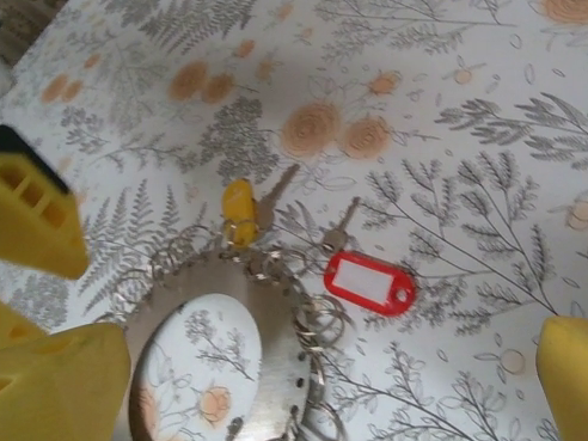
<question>Interpolating halfway from the silver key located at (264, 212) toward the red-tagged key located at (367, 281), is the new point to the right or left of where you started?</question>
<answer>right</answer>
<question>Is it accurate to tell a viewer of this photo that the red-tagged key located at (367, 281) sits on the left side of the silver key located at (264, 212)?</question>
<answer>no</answer>
<question>A scanner reads this picture one horizontal line at a time, beginning with the bottom line. Which of the silver key located at (264, 212) or the red-tagged key located at (367, 281) does it reach first?</question>
<answer>the red-tagged key</answer>
